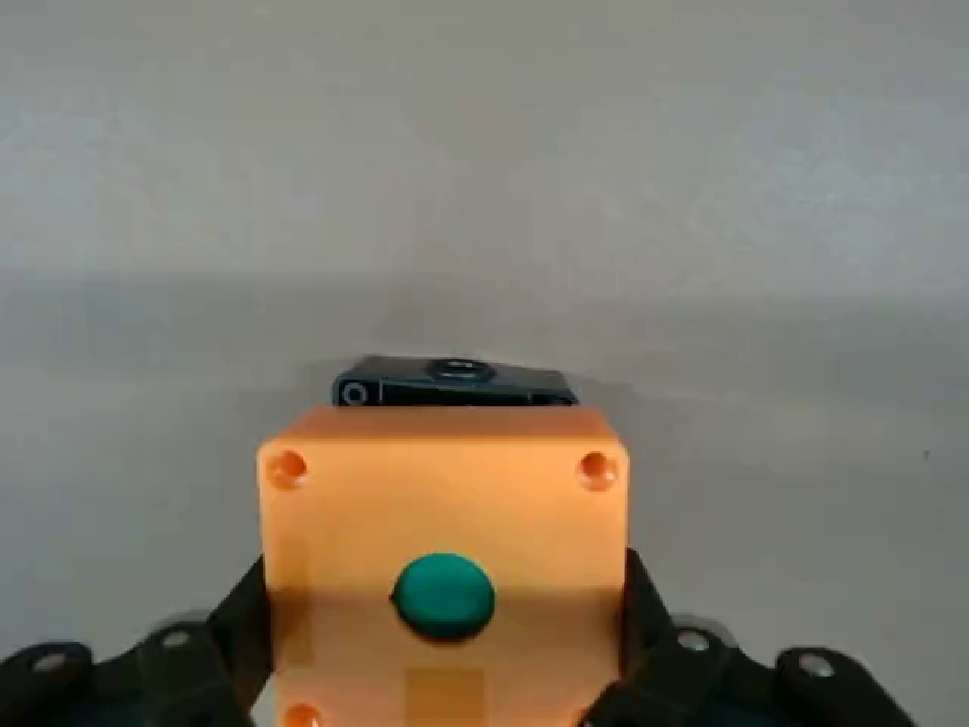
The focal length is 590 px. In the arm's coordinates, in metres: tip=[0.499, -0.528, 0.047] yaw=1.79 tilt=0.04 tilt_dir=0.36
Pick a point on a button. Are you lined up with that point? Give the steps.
Button: at (442, 595)
Spot straight below the gripper: (456, 562)
Offset right in the picture ≈ -0.001 m
Offset up in the picture ≈ 0.008 m (measured parallel to the ground, though from here the point appears below the landing spot)
Picture right, in the arm's axes = (cos(yaw), sin(yaw)) = (cos(1.79), sin(1.79)) = (-0.217, 0.976)
Picture up, in the arm's axes = (-sin(yaw), cos(yaw)) = (-0.976, -0.217)
Move = offset right × picture right + offset up × picture up = -0.001 × (-0.217, 0.976) + 0.008 × (-0.976, -0.217) = (-0.008, -0.003) m
Goal = tip + move = (0.499, -0.528) + (-0.008, -0.003) = (0.491, -0.531) m
Length of the move = √((-0.008)² + (-0.003)²) = 0.009 m
Lined up (within 0.02 m)? 0.009 < 0.02, so yes
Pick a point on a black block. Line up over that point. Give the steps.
Black block: at (454, 382)
Spot straight below the gripper: (456, 562)
Offset right in the picture ≈ -0.001 m
Offset up in the picture ≈ 0.045 m
Picture right, in the arm's axes = (cos(yaw), sin(yaw)) = (cos(1.79), sin(1.79)) = (-0.217, 0.976)
Picture up, in the arm's axes = (-sin(yaw), cos(yaw)) = (-0.976, -0.217)
Move = offset right × picture right + offset up × picture up = -0.001 × (-0.217, 0.976) + 0.045 × (-0.976, -0.217) = (-0.044, -0.011) m
Goal = tip + move = (0.499, -0.528) + (-0.044, -0.011) = (0.455, -0.539) m
Length of the move = √((-0.044)² + (-0.011)²) = 0.045 m
Lined up to begin with (within 0.02 m)? 0.045 ≥ 0.02, so no
